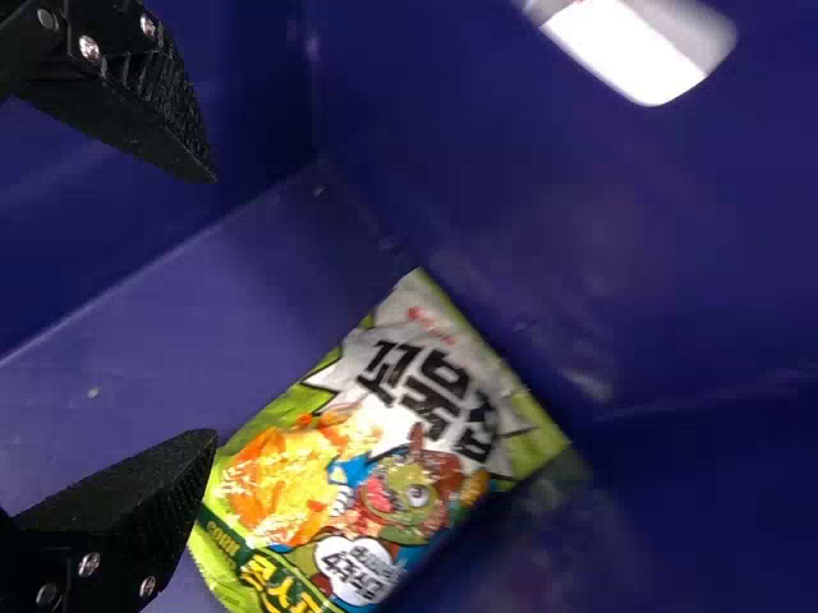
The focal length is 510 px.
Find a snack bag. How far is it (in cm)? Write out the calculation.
Location: (384, 446)
Edges: (283, 392), (426, 557)
Size in the image = √((426 − 283)² + (557 − 392)²) = 218 px
Real size ≈ 14.3 cm
Distance = focal length × real size / size in the image = 510 × 14.3 / 218 = 33.5 cm
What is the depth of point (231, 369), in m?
0.373
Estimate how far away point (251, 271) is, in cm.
39.6
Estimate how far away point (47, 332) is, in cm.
36.0
